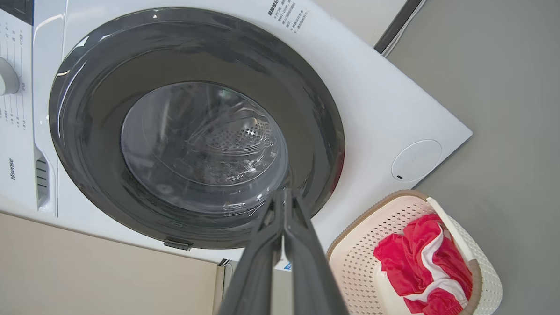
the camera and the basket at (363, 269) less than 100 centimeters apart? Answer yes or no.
yes

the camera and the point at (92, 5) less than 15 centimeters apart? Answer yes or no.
no

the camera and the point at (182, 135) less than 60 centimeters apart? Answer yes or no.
yes

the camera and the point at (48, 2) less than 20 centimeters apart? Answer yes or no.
no

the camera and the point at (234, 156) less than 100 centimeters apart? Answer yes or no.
yes

